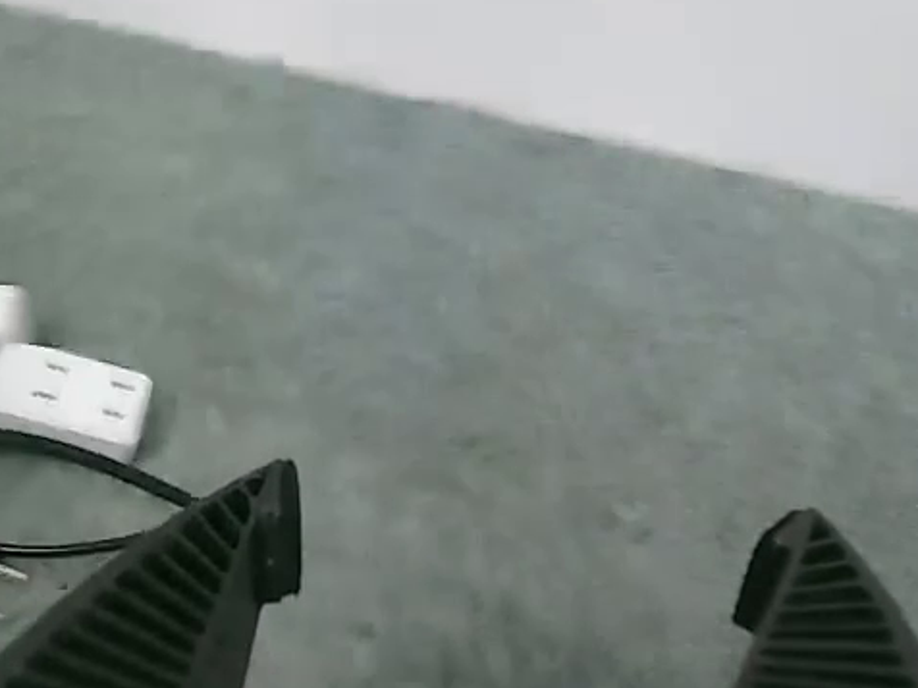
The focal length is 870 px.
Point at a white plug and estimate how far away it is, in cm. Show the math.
Position in the image: (64, 397)
Edge pixels: (43, 436), (65, 353)
Apparent size = √((65 - 43)² + (436 - 353)²) = 86 px
True size ≈ 3.0 cm
Depth = focal length · true size / apparent size = 870 · 3.0 / 86 = 30.3 cm
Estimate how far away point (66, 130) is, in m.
0.388
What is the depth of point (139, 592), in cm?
9.5
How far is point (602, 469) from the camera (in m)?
0.322
